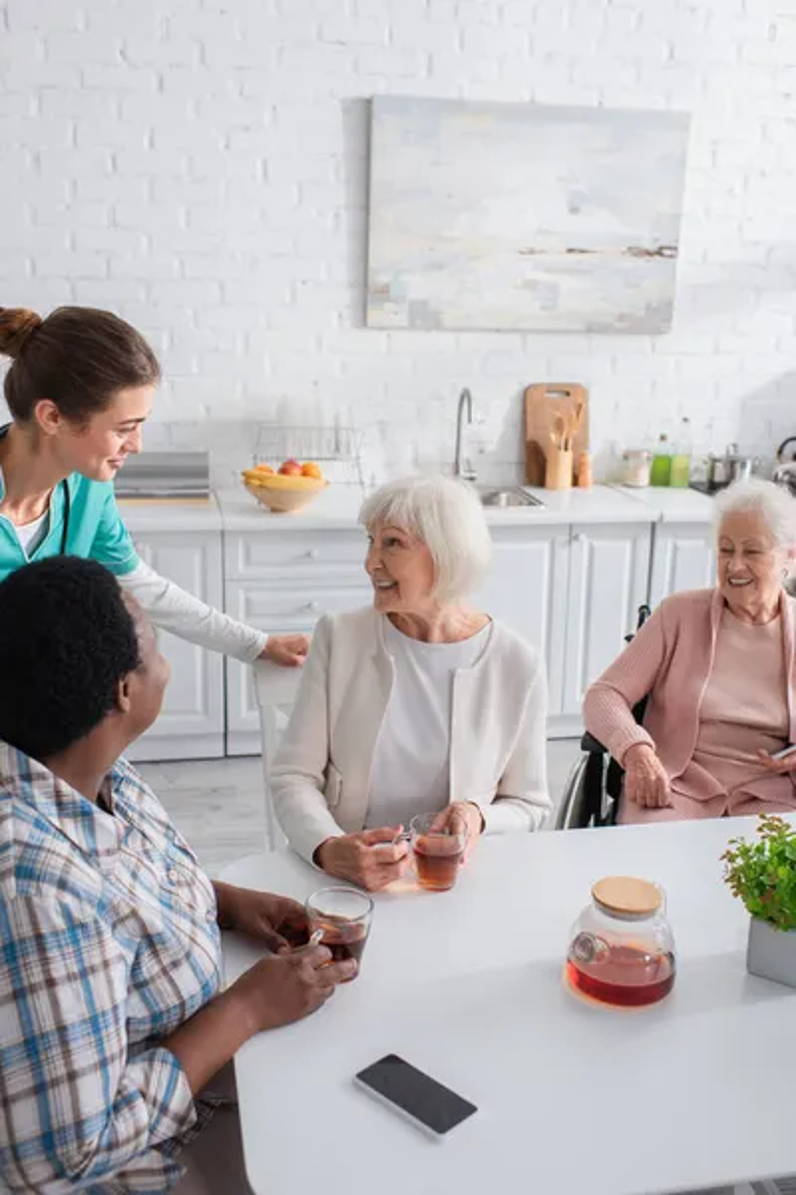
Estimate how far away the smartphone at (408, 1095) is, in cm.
133.5
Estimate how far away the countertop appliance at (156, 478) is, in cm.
409.0
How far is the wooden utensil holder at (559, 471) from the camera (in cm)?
444.1
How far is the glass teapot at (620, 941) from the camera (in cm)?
154.1
